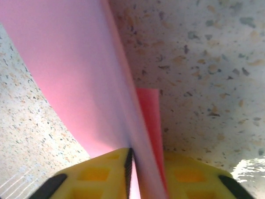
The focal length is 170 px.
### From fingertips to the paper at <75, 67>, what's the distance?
59mm

